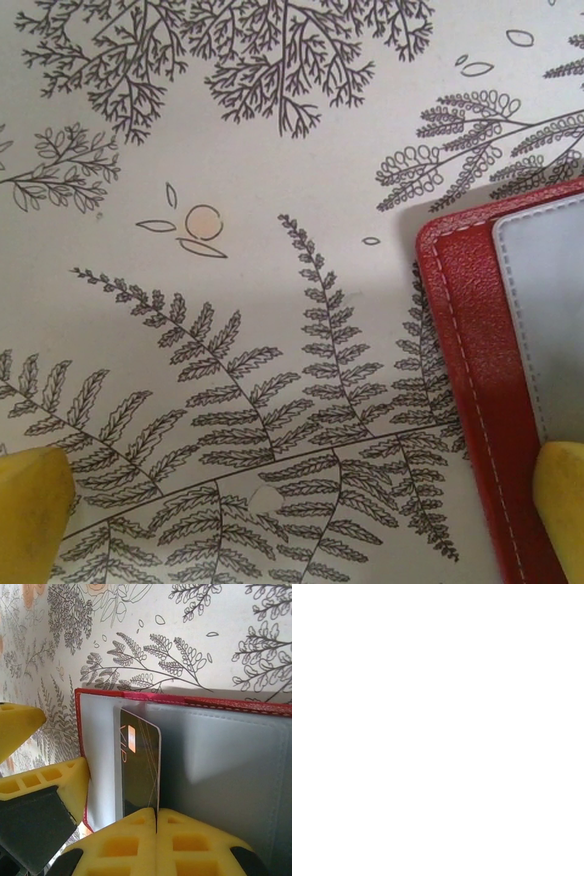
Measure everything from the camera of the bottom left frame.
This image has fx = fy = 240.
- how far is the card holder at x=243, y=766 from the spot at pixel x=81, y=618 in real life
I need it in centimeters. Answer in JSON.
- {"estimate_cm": 14.1}
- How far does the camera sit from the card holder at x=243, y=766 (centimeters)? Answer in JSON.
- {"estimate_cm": 7.2}
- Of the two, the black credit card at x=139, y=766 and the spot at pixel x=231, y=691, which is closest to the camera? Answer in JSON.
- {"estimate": "spot at pixel x=231, y=691"}
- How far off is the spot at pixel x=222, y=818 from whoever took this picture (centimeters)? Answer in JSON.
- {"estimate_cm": 8.1}
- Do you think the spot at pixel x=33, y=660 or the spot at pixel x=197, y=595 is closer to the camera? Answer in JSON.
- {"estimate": "spot at pixel x=197, y=595"}
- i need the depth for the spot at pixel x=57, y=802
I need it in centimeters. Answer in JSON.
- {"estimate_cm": 12.8}
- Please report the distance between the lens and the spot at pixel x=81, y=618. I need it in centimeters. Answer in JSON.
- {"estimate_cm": 15.8}
